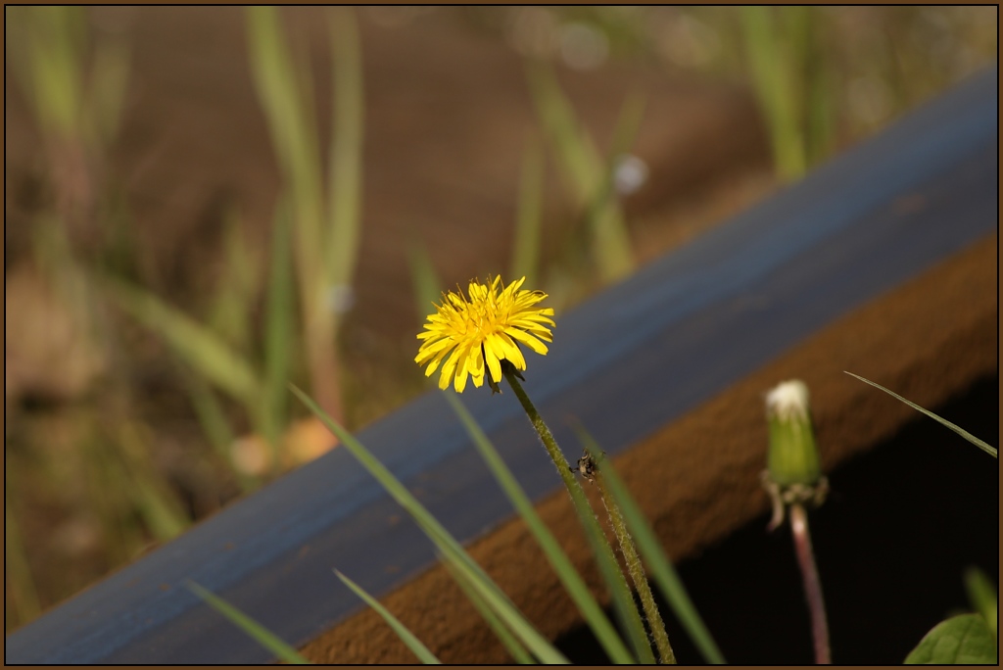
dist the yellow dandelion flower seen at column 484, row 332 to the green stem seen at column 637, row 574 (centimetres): 8
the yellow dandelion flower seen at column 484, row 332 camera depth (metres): 0.38
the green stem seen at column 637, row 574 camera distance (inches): 15
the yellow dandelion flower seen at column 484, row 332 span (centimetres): 4
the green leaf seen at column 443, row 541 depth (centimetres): 39
